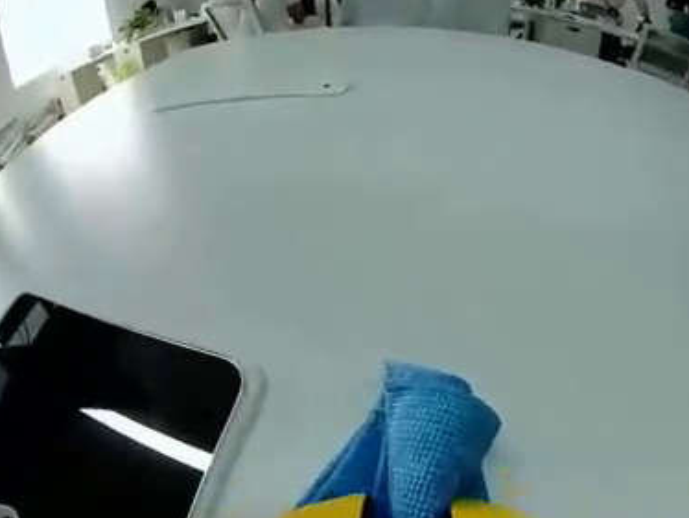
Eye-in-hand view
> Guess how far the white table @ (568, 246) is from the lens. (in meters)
0.202
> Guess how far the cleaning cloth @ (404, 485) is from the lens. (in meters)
0.082
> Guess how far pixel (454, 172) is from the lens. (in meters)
0.269
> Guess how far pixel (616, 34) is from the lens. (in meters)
1.853
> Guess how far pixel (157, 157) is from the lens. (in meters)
0.352
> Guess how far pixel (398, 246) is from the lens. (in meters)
0.210
